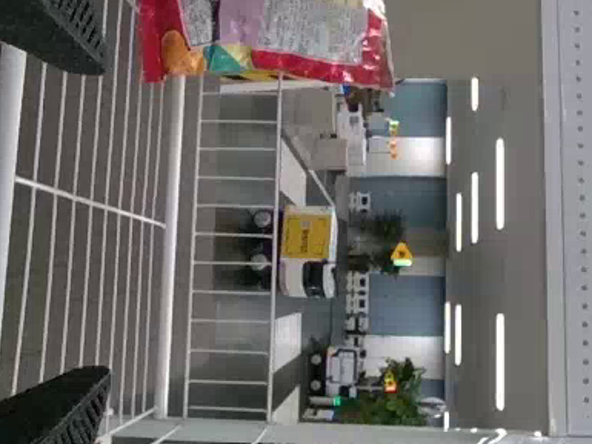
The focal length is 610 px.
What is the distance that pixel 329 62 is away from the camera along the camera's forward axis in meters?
0.531

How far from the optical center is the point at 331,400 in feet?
27.596

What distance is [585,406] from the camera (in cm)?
50.6

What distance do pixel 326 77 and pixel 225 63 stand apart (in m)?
0.090

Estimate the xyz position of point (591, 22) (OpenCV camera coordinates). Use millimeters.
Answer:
(276, -188, 542)

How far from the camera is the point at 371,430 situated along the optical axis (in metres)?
0.537

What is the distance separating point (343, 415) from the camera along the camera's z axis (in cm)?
829.5

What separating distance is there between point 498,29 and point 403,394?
737.3cm

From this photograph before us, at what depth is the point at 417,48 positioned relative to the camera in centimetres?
204.3

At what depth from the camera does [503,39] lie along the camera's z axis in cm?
192.7

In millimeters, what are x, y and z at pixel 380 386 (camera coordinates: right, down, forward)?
(1232, 2380, 8696)

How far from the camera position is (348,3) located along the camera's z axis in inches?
20.63

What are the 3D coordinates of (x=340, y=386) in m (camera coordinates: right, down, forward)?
(0.638, 2.308, 8.481)

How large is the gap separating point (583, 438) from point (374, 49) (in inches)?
15.24

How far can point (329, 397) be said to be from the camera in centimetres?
845.4

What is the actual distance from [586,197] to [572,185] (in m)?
0.016
